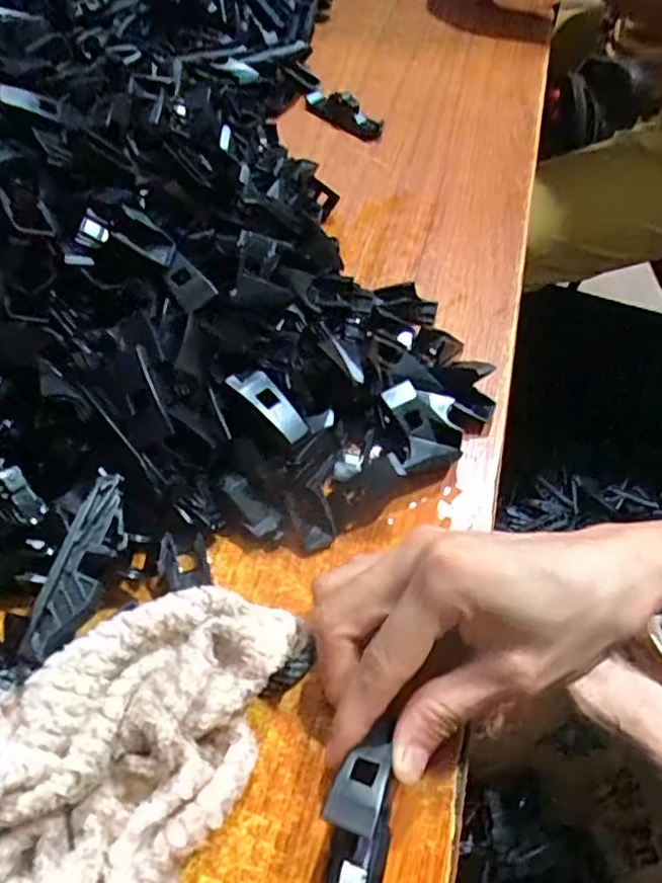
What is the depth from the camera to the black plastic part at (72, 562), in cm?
24.7
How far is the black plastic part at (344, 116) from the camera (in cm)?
50.5
